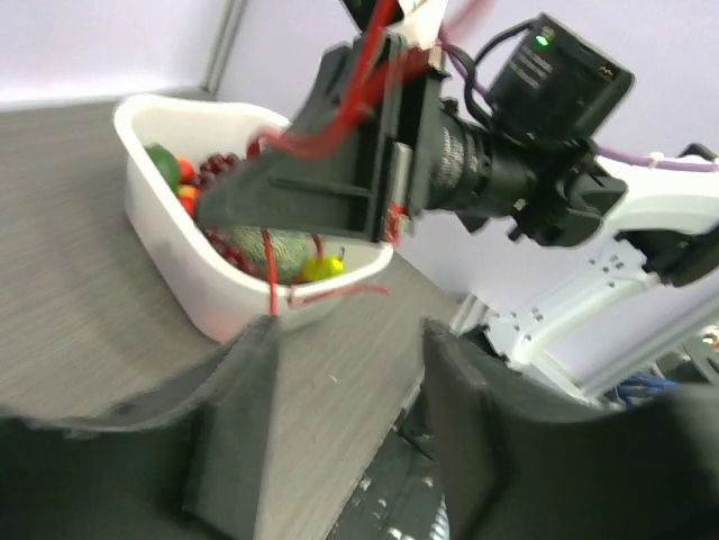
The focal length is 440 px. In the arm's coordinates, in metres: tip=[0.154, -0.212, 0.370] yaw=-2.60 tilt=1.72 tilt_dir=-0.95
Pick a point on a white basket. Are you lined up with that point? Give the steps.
White basket: pixel (218, 297)
Spot straight below the gripper: below the picture
Offset right in the picture ~ -0.029 m
Offset up in the picture ~ 0.235 m
Picture right, in the arm's axes = (cos(yaw), sin(yaw)) = (cos(-2.60), sin(-2.60)) = (-0.857, -0.516)
Picture up, in the arm's axes = (-sin(yaw), cos(yaw)) = (0.516, -0.857)
Move = offset right * picture right + offset up * picture up = -0.029 * (-0.857, -0.516) + 0.235 * (0.516, -0.857) = (0.146, -0.186) m
Goal = tip + move = (0.154, -0.212) + (0.146, -0.186) = (0.300, -0.398) m
Distance to move = sqrt(0.146**2 + (-0.186)**2) = 0.236 m
Lined up (within 0.02 m)? 0.236 >= 0.02, so no
